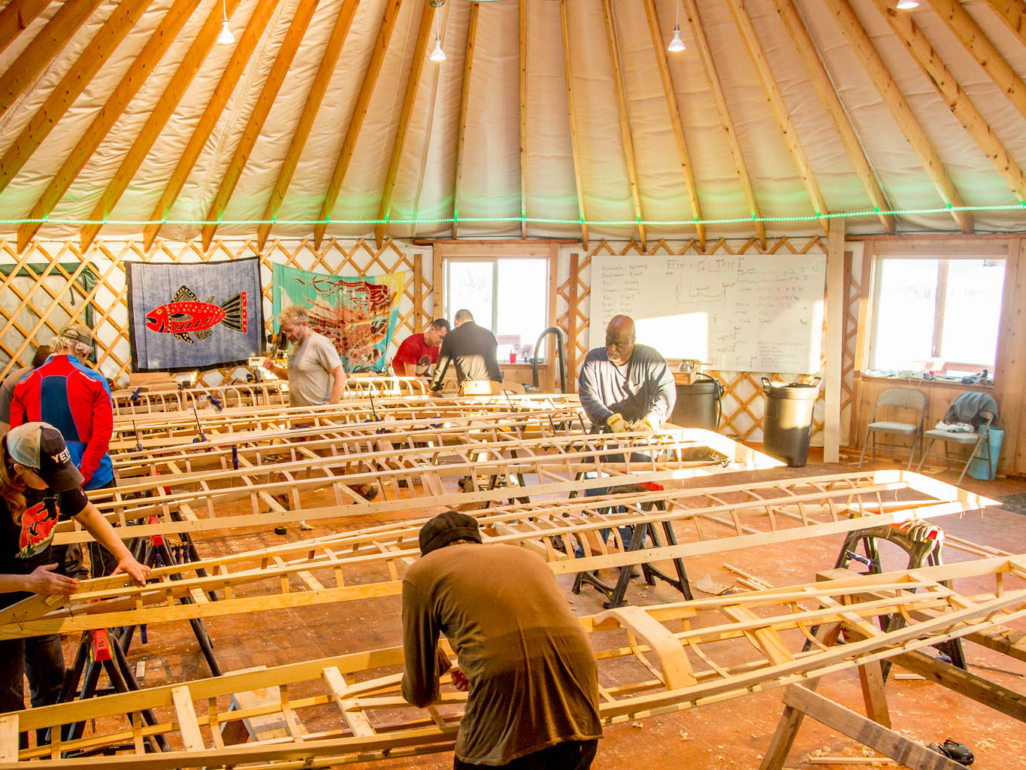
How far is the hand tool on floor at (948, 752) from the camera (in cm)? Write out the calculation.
Endpoints: (928, 743), (973, 763)
Actual size ≈ 17.4 cm
Size in pixels = sqrt((973 - 928)^2 + (763 - 743)^2) = 49 px
Focal length ≈ 900 px
Depth = focal length * actual size / size in pixels = 900 * 17.4 / 49 = 319.6 cm
